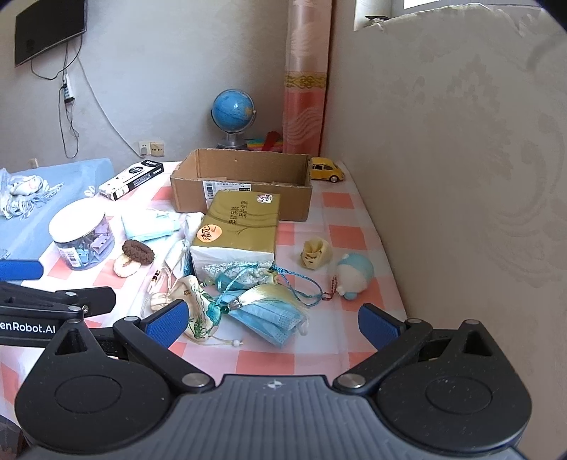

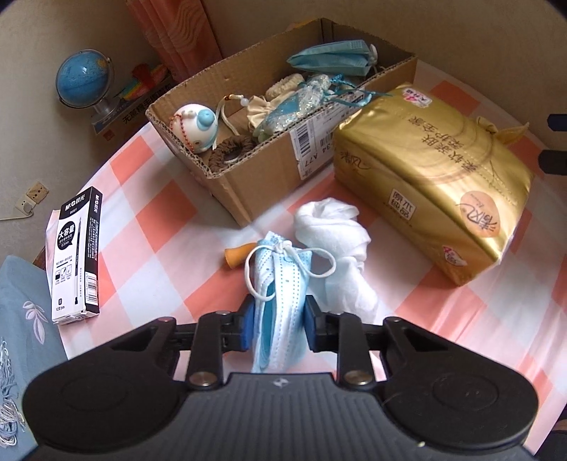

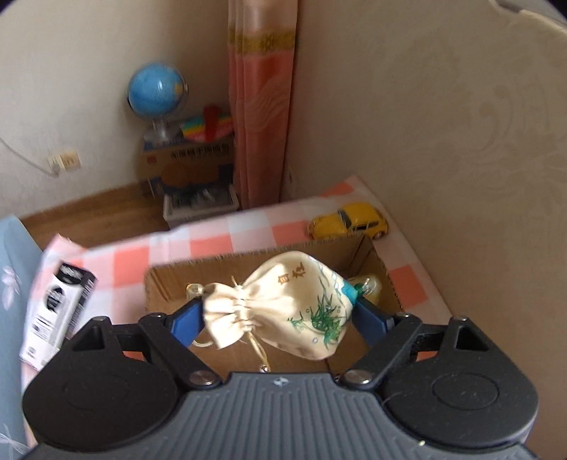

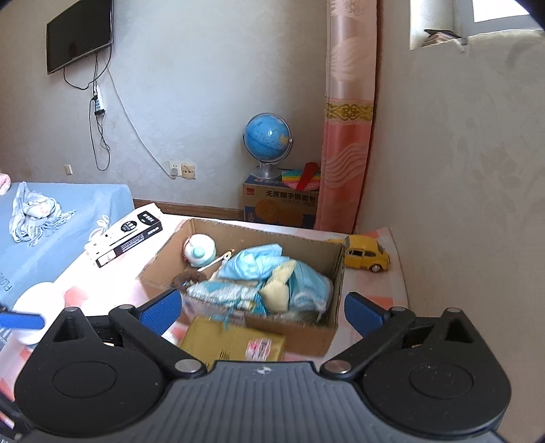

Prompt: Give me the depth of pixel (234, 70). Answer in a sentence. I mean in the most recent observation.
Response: From where the picture was taken, pixel (234, 70) is about 39.3 inches away.

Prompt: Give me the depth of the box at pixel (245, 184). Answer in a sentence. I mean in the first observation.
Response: The camera is separated from the box at pixel (245, 184) by 15.3 inches.

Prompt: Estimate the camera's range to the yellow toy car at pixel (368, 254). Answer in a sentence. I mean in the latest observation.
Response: From the lens, the yellow toy car at pixel (368, 254) is about 14.3 inches away.

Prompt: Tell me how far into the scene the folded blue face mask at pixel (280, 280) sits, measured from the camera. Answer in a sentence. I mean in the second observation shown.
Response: The folded blue face mask at pixel (280, 280) is at a depth of 5.4 inches.

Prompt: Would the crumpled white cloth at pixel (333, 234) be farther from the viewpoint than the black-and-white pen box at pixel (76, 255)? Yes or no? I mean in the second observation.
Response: no

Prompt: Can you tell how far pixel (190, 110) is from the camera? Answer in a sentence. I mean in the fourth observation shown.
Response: Pixel (190, 110) lies at roughly 45.2 inches from the camera.

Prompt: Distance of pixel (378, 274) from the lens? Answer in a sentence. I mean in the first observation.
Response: Along the camera's viewing axis, pixel (378, 274) is 13.4 inches out.

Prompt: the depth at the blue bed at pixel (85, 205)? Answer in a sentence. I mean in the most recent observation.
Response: The blue bed at pixel (85, 205) lies at roughly 28.4 inches from the camera.

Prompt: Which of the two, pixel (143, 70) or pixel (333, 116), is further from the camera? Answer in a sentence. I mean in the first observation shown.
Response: Of the two, pixel (143, 70) and pixel (333, 116), the farther is pixel (143, 70).

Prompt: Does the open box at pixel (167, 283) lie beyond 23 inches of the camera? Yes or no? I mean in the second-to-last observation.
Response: no

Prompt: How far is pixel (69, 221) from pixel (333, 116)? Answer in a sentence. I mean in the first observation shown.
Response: The straight-line distance between pixel (69, 221) and pixel (333, 116) is 31.0 inches.

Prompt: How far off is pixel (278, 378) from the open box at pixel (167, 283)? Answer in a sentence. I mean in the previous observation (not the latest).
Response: Between the open box at pixel (167, 283) and pixel (278, 378), the distance is 8.7 inches.

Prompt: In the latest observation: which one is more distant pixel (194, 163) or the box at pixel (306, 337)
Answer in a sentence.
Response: As for pixel (194, 163) and the box at pixel (306, 337), the farther away is pixel (194, 163).

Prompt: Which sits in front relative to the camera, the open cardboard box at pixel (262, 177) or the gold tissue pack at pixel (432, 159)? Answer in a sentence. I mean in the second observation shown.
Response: Depth-wise, of the open cardboard box at pixel (262, 177) and the gold tissue pack at pixel (432, 159), the nearer is the gold tissue pack.

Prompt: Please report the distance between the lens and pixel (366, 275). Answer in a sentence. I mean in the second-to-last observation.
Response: Looking through the camera, pixel (366, 275) is about 10.9 inches away.

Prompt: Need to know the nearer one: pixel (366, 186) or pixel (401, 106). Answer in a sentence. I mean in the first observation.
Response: Measured from the camera, the closer of pixel (366, 186) and pixel (401, 106) is pixel (401, 106).

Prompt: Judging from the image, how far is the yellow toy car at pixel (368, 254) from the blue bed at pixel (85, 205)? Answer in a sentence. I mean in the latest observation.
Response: Going straight from the yellow toy car at pixel (368, 254) to the blue bed at pixel (85, 205) covers 34.4 inches.

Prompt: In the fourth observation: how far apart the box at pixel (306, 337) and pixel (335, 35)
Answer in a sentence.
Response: The distance separating the box at pixel (306, 337) and pixel (335, 35) is roughly 29.1 inches.

